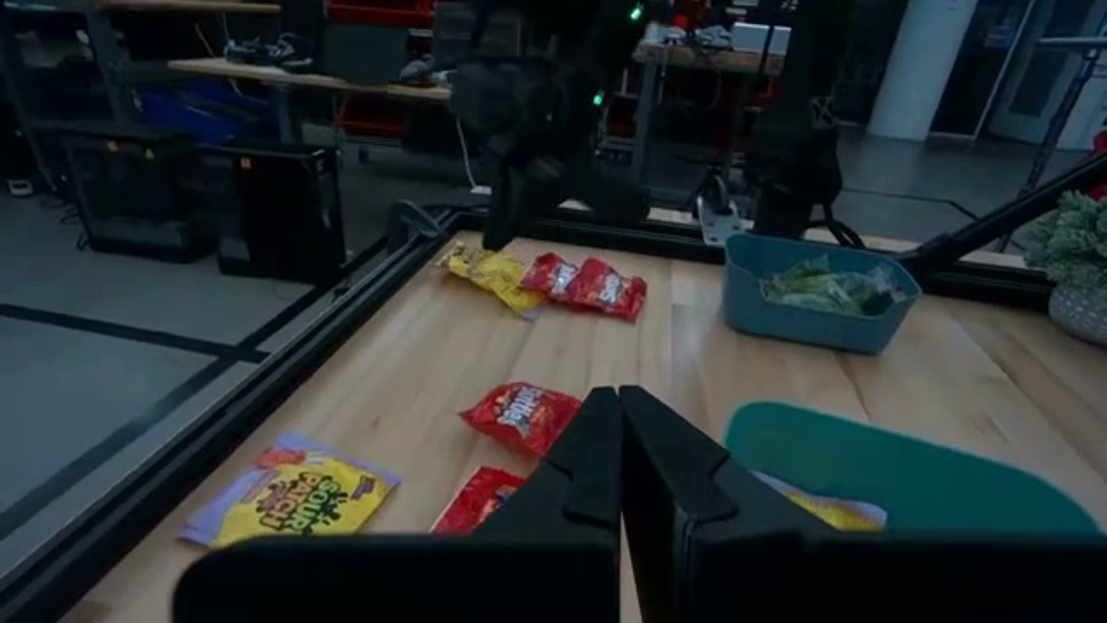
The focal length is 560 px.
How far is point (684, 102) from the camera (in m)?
3.541
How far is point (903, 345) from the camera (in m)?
0.491
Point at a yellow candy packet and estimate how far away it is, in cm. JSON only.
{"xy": [486, 267], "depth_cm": 50.0}
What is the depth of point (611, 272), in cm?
54.5
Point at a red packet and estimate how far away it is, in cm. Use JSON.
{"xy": [524, 414], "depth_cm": 33.4}
